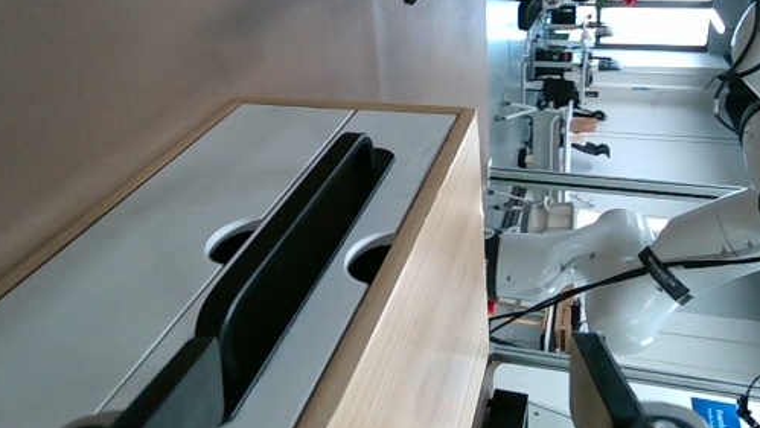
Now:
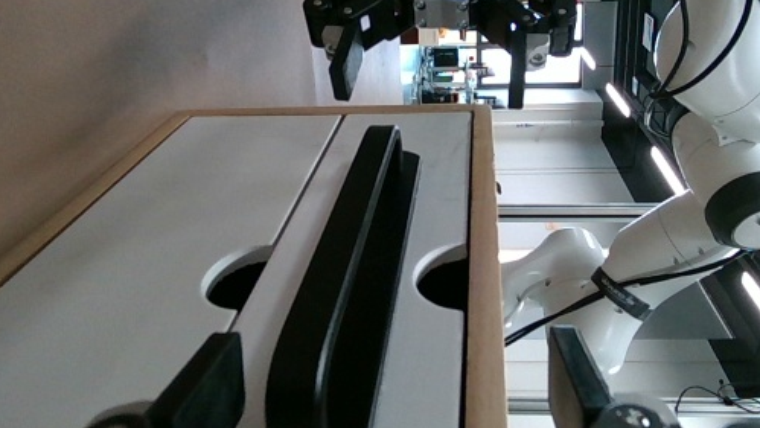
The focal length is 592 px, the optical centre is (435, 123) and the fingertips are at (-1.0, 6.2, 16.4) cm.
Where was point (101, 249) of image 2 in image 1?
[151, 211]
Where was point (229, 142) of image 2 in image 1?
[264, 127]
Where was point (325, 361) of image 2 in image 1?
[234, 308]
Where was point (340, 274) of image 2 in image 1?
[267, 251]
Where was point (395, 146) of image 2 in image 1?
[359, 150]
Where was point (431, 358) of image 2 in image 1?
[331, 315]
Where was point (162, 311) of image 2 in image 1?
[176, 262]
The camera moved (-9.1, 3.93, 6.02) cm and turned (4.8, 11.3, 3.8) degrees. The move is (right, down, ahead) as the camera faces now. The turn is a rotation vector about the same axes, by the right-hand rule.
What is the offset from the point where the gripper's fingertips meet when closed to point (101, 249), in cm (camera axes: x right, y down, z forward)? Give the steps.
Same point in image 1: (151, 211)
Lens distortion: small
Corrected for the turn = (151, 211) rotated by (-4.8, -11.3, -3.8) degrees = (-8, 303)
Shift in x = -8 − 101 = -109 px
Pixels from centre = -8 − 435 = -443 px
Depth = (focal length × move right − pixels from centre × move ahead) ÷ shift = (592 × (-9.1) − (-443) × 6.02) ÷ (-109) = (-5387.2 − (-2666.86)) ÷ (-109) = -2720.34 ÷ (-109) = 25.0 cm
Right of the camera ≈ -14.3 cm
Down from the camera ≈ 5.3 cm
From the fingertips = (right, down, depth) − fingertips = (-14.3, 5.3, 25.0) − (-1.0, 6.2, 16.4) = (-13.3, -0.9, 8.6) cm
Would closing now pinch that exact spot? no
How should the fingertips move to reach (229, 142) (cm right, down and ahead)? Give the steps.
Same point in image 1: (264, 127)
Lens distortion: small
Corrected for the turn = (264, 127) rotated by (-4.8, -11.3, -3.8) degrees = (129, 196)
Shift in x = 129 − 229 = -100 px
Pixels from centre = 129 − 435 = -306 px
Depth = (focal length × move right − pixels from centre × move ahead) ÷ shift = (592 × (-9.1) − (-306) × 6.02) ÷ (-100) = (-5387.2 − (-1842.12)) ÷ (-100) = -3545.08 ÷ (-100) = 35.5 cm
Right of the camera = (x − centre x) × depth ÷ focal length = (229 − 435) × 35.5 ÷ 592 = -12.4 cm
Down from the camera = (y − centre y) × depth ÷ focal length = (142 − 123) × 35.5 ÷ 592 = 1.1 cm
From the fingertips = (right, down, depth) − fingertips = (-12.4, 1.1, 35.5) − (-1.0, 6.2, 16.4) = (-11.4, -5.1, 19.1) cm
Would closing now pinch that exact spot? no
